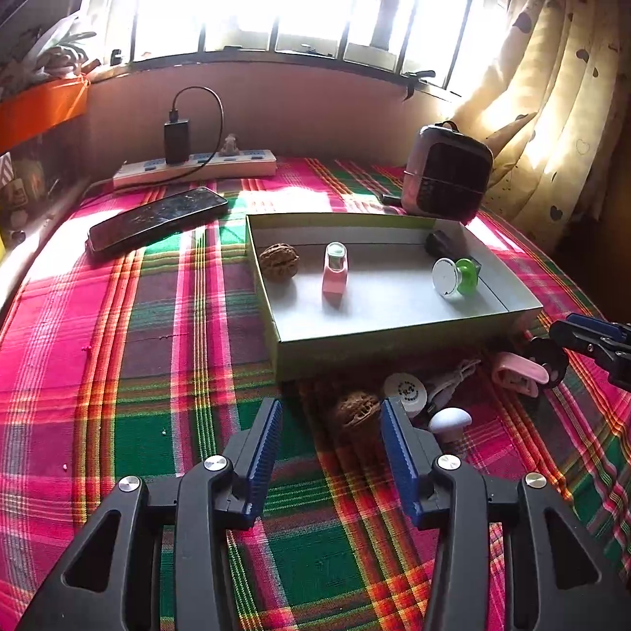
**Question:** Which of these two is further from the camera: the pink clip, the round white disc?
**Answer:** The pink clip is deeper.

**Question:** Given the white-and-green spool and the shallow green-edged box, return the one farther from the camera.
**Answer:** The more distant is the white-and-green spool.

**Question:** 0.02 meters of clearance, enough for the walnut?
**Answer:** No.

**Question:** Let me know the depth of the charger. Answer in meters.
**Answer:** It's about 0.336 meters away.

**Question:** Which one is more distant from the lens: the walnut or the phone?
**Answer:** That's the phone.

